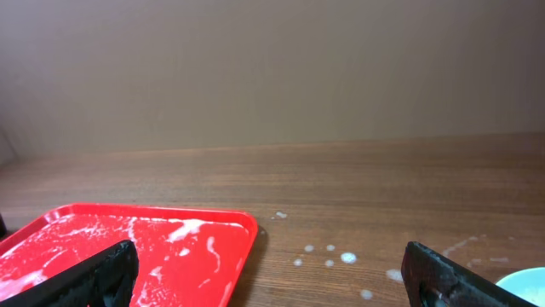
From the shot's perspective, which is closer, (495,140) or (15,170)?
(495,140)

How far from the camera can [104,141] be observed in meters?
0.772

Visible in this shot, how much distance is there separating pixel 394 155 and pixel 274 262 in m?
0.319

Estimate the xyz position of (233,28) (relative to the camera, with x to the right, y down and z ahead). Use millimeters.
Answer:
(-73, -251, 558)

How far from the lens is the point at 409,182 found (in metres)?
0.433

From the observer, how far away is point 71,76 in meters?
0.697

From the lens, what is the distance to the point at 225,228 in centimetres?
39.4

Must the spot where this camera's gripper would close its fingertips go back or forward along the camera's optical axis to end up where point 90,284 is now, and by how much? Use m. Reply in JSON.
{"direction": "back", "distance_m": 0.024}

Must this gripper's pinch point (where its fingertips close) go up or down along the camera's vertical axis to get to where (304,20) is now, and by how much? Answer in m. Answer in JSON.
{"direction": "up", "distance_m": 0.286}

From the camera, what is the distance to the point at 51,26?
2.114ft

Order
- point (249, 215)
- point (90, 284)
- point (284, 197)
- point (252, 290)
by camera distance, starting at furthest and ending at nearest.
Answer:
point (284, 197), point (249, 215), point (252, 290), point (90, 284)

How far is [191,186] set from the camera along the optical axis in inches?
20.83

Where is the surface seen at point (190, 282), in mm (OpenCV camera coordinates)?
(-92, 151, 318)

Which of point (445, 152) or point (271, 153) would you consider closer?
point (445, 152)

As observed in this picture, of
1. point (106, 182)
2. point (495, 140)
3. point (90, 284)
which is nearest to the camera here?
point (90, 284)

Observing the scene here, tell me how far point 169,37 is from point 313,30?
1.020 ft

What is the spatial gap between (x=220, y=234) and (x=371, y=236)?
19.9 centimetres

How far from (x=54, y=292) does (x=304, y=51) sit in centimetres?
55.3

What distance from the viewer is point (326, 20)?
51.5cm

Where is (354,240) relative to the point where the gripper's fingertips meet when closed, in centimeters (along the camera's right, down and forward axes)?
(10.6, 7.4, 24.9)

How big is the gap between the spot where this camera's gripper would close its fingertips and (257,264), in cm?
25.8

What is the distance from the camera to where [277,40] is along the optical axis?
1.807 ft

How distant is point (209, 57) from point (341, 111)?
12.14 inches

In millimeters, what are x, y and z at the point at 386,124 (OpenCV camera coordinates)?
(244, -60, 580)

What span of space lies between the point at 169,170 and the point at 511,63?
0.690m

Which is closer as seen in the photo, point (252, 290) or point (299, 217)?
point (252, 290)

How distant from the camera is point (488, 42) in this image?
0.476 metres
